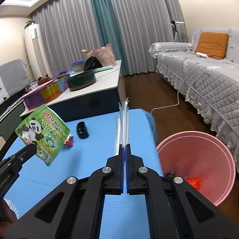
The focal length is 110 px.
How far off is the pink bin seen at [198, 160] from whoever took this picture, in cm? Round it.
The camera is 32 centimeters from the pink bin seen at [198, 160].

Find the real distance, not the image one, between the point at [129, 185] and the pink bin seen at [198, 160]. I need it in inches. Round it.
Estimated: 15 inches.

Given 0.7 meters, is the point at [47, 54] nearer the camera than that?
nope

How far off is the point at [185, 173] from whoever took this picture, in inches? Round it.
Approximately 15 inches.

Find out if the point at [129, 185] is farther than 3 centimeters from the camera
yep

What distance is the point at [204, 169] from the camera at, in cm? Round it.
Roughly 30 centimeters.

